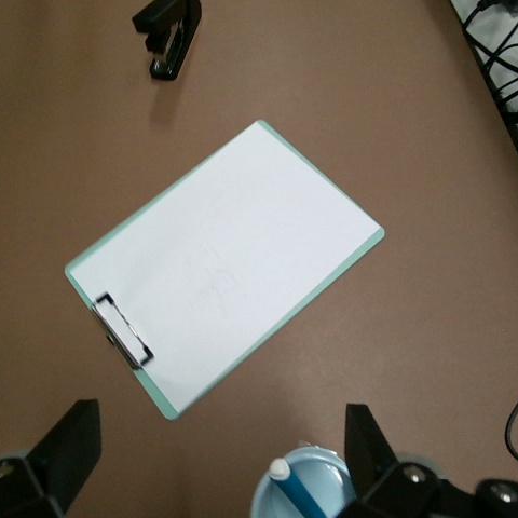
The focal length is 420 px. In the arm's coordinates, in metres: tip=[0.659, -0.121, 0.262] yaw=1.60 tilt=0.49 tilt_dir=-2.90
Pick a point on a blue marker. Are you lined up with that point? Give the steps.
Blue marker: pixel (284, 477)
Going straight down, the gripper lands at: (271, 415)
Error right in the image ≈ 0.015 m
Error up in the image ≈ -0.041 m
Image right, in the arm's axes = (cos(yaw), sin(yaw)) = (cos(1.60), sin(1.60)) = (-0.029, 1.000)
Image up, in the arm's axes = (-sin(yaw), cos(yaw)) = (-1.000, -0.029)
Move = error right · image right + error up · image up = 0.015 · (-0.029, 1.000) + (-0.041) · (-1.000, -0.029) = (0.041, 0.016) m
Goal = tip + move = (0.659, -0.121) + (0.041, 0.016) = (0.700, -0.105) m
Length of the move = √(0.041² + 0.016²) = 0.044 m
Lined up (within 0.02 m)? 0.044 ≥ 0.02, so no
